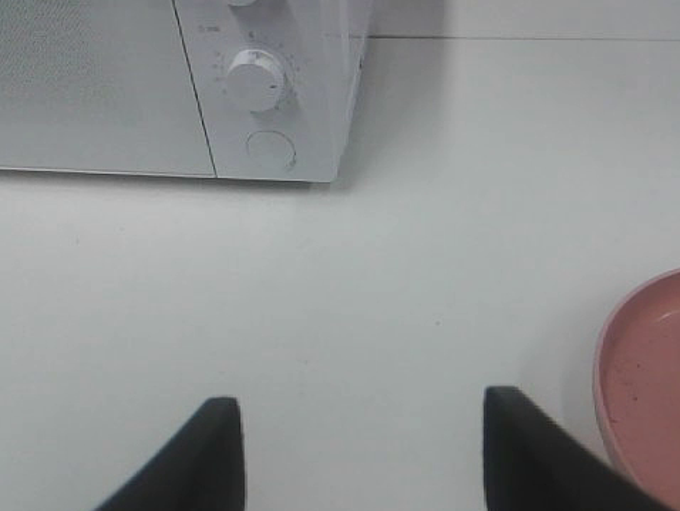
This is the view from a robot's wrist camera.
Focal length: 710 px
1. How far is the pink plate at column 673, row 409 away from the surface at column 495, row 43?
around 41.6 centimetres
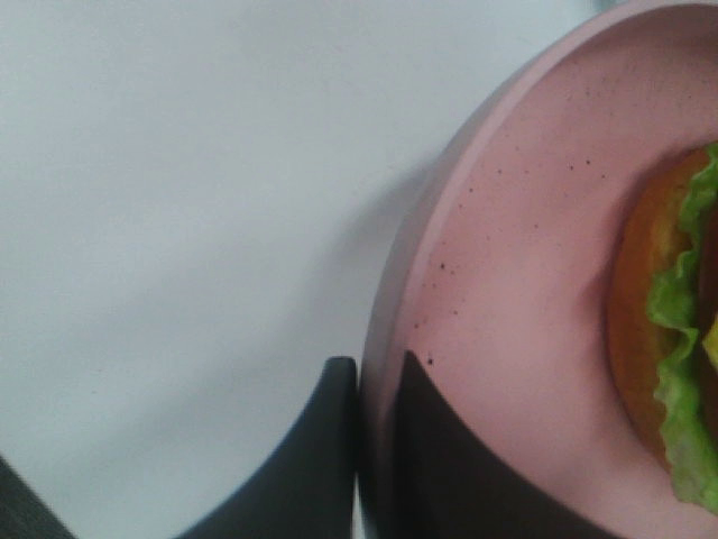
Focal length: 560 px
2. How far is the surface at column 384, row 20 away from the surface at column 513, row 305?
around 17.1 centimetres
